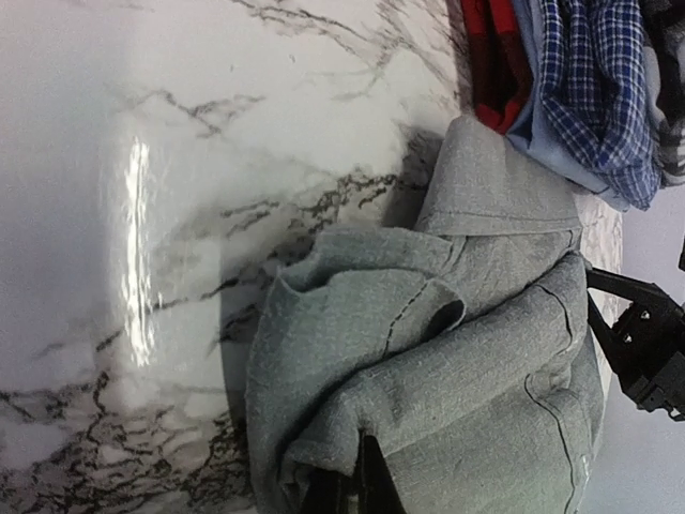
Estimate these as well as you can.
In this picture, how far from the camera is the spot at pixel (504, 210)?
5.1 inches

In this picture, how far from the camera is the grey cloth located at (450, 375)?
3.9 inches

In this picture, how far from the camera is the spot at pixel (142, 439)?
2.6 inches

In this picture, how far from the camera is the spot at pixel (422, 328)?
4.0 inches

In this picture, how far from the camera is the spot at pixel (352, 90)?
4.0 inches

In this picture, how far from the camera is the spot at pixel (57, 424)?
2.1 inches

